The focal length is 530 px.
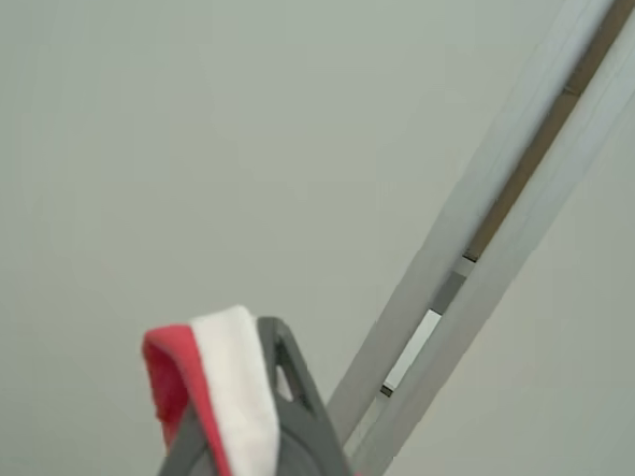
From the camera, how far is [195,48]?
0.622 meters

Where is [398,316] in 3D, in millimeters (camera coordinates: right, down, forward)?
(78, 78, 530)

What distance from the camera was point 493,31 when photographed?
53.9 centimetres

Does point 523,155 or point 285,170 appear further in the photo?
point 285,170

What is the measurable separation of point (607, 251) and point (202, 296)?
1.279 ft

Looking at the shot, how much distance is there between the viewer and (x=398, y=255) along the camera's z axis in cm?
54.1

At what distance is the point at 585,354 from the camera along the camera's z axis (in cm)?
48.0

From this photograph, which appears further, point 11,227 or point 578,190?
point 11,227

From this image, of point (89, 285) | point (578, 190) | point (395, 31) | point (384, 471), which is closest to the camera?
point (578, 190)

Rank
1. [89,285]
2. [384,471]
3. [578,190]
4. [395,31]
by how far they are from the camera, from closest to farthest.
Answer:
[578,190] < [384,471] < [395,31] < [89,285]

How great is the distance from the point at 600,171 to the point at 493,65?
145mm

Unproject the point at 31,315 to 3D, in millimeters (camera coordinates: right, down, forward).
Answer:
(-379, 102, 654)

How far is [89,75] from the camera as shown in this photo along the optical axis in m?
0.660

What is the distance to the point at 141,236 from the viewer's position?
0.618 meters

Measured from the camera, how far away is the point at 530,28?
526 mm

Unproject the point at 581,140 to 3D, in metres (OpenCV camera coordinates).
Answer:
(0.207, -0.075, 0.460)

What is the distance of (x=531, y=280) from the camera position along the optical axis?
49.3 cm

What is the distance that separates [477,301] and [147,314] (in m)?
0.361

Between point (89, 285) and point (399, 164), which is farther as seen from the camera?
point (89, 285)

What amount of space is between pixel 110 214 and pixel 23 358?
23.6 cm

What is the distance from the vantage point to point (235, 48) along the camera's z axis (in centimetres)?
60.9

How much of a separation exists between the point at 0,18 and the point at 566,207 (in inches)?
29.29

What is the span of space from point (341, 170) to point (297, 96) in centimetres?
9.6
